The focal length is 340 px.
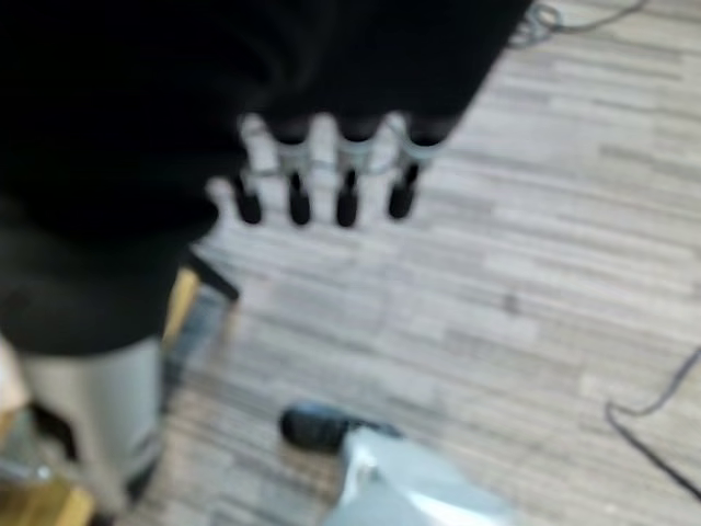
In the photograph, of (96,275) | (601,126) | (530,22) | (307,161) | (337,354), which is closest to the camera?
(96,275)

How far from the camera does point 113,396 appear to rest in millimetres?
91

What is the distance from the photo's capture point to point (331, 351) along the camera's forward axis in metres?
0.580

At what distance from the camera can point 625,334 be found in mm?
544

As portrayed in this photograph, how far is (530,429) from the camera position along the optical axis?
0.509 m

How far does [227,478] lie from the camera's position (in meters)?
0.530

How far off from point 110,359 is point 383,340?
51.9 centimetres

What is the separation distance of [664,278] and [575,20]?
2.093ft

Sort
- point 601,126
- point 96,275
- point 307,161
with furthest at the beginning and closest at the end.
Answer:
point 601,126, point 307,161, point 96,275

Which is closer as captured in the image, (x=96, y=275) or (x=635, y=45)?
(x=96, y=275)

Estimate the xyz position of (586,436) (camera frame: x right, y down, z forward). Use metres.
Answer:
(0.362, 0.226, 0.499)

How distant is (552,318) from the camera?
56.5 centimetres

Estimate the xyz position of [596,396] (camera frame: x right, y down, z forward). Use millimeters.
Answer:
(390, 174, 517)

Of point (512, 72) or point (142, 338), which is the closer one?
point (142, 338)

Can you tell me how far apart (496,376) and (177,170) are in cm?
58.1

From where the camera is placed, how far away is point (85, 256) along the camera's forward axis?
0.066 metres

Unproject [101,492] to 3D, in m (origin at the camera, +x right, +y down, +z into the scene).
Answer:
(-0.078, 0.071, 0.116)

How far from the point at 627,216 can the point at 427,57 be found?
738mm

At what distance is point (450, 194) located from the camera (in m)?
0.668

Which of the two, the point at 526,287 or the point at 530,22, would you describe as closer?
the point at 526,287

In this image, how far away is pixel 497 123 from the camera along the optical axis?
0.716 m

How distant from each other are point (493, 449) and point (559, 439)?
0.310ft

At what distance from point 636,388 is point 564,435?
0.439 ft
